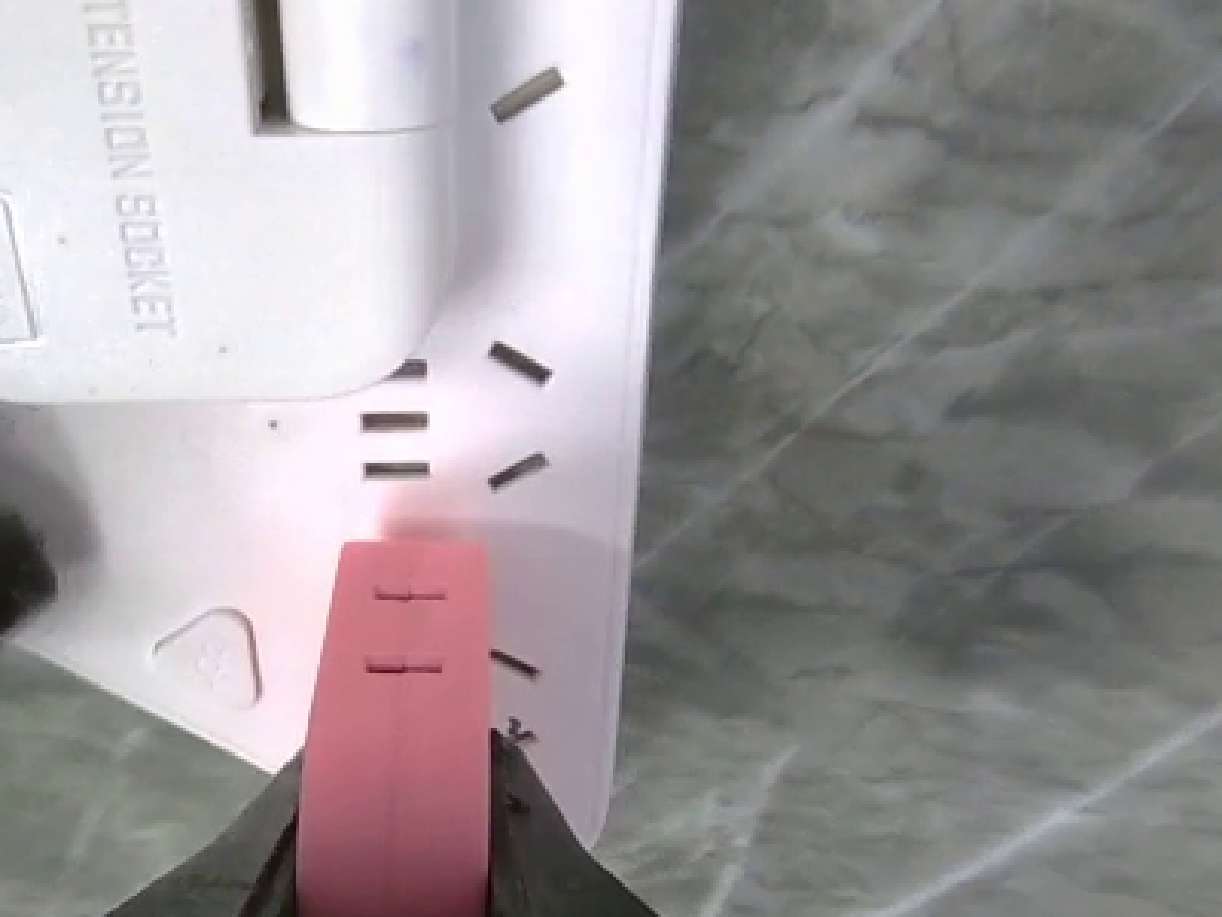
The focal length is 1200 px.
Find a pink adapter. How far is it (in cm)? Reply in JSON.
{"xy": [391, 839], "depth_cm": 10.0}
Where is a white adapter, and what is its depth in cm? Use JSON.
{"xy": [135, 132], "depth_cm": 10.3}
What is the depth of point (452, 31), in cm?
10.3
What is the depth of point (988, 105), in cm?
13.8
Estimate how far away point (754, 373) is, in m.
0.161
